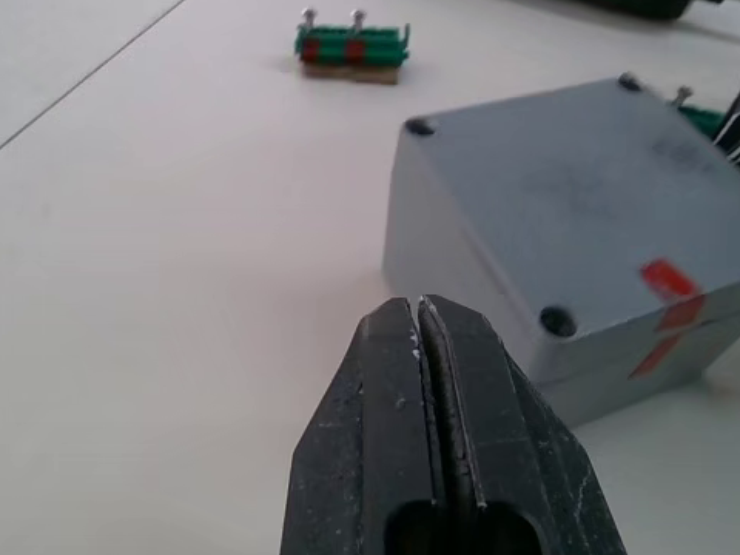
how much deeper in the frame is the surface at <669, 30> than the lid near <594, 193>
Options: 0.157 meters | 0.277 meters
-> 0.157 meters
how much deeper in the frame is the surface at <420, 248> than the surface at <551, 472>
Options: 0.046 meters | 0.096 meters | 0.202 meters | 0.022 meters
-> 0.096 meters
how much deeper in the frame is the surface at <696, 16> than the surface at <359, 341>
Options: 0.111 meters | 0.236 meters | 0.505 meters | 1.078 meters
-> 0.236 meters
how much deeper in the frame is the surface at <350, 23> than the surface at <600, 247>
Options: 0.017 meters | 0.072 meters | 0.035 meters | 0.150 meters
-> 0.150 meters
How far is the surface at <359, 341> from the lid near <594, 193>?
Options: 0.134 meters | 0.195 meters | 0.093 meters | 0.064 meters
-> 0.093 meters
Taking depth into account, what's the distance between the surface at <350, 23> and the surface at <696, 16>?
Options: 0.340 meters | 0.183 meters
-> 0.183 meters
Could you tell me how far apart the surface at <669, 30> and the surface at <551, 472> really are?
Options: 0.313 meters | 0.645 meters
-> 0.313 meters
